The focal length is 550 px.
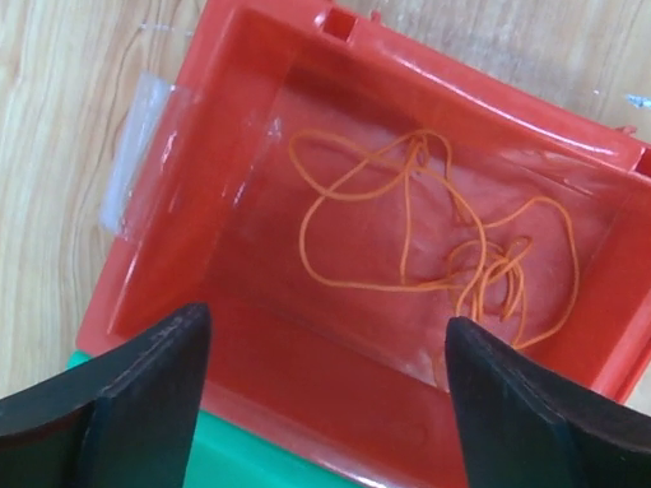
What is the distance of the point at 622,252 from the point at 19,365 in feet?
0.867

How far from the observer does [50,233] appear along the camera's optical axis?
0.799 feet

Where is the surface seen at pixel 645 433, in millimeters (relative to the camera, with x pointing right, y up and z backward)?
(42, -25, -72)

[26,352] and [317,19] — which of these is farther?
[26,352]

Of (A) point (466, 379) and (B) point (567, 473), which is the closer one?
(B) point (567, 473)

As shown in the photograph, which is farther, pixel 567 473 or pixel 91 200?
pixel 91 200

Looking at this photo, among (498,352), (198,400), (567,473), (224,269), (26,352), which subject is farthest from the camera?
(26,352)

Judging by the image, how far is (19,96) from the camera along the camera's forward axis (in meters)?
0.234

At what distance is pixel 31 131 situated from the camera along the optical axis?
0.775ft

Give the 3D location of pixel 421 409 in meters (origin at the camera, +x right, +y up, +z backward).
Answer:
(0.036, -0.062, -0.206)

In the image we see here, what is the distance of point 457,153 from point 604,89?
6.1 centimetres

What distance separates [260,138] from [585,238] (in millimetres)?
135

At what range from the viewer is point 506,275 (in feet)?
0.727

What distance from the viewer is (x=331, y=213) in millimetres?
226

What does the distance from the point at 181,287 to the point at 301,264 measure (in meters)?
0.051

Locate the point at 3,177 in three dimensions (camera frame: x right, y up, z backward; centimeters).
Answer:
(-14.1, 2.9, -24.1)

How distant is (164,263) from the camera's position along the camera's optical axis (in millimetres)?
179

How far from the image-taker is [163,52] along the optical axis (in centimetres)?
22.5

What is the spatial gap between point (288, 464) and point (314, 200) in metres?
0.104

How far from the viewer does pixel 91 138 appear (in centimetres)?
23.4

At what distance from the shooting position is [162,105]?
0.515 feet

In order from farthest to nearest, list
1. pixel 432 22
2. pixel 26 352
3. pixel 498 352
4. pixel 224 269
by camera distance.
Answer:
1. pixel 26 352
2. pixel 224 269
3. pixel 432 22
4. pixel 498 352

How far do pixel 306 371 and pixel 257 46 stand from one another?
0.360 ft
